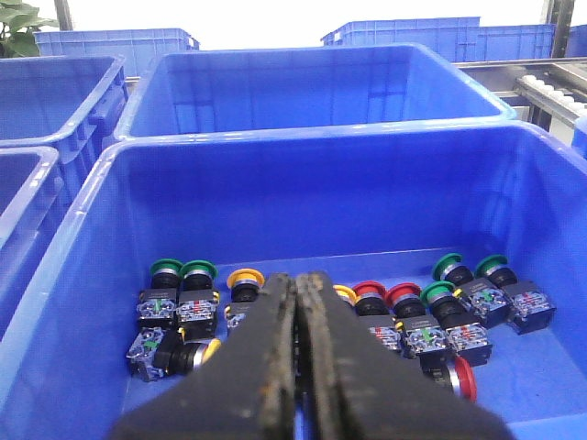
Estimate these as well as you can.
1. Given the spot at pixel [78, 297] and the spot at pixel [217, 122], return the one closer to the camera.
The spot at pixel [78, 297].
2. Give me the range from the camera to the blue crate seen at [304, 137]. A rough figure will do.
43 centimeters.
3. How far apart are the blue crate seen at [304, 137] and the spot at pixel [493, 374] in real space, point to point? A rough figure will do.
27 centimeters.
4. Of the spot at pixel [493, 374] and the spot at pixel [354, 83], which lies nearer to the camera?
The spot at pixel [493, 374].
